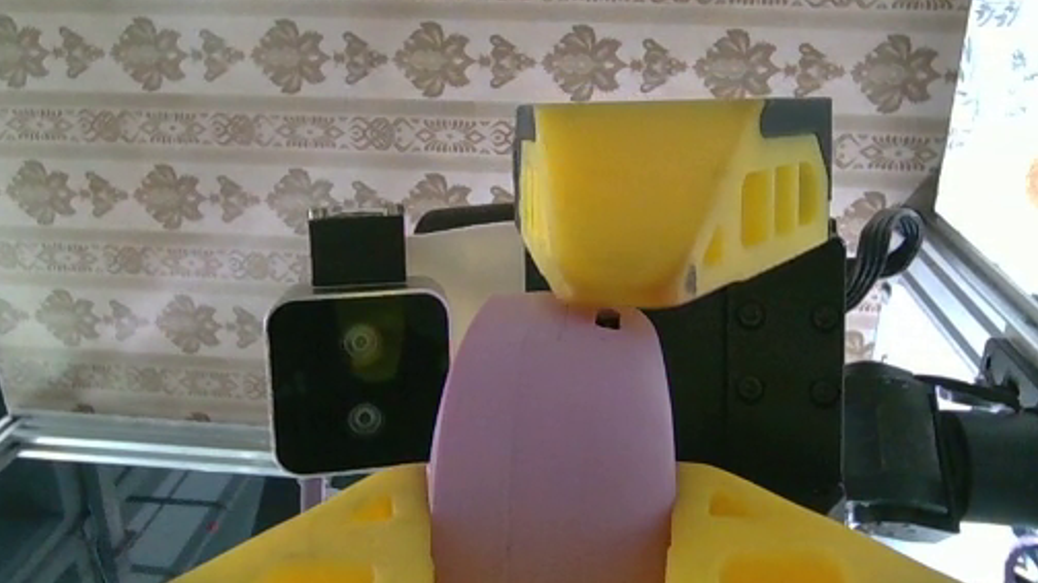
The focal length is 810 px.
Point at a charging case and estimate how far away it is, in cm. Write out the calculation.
Position in the image: (542, 476)
Edge pixels: (429, 494), (676, 494)
Apparent span = 676 - 429 = 247 px
True span ≈ 2.7 cm
Distance from the camera = focal length * true span / apparent span = 810 * 2.7 / 247 = 8.9 cm
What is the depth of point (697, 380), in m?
0.172
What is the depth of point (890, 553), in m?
0.070
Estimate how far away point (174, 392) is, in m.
0.879
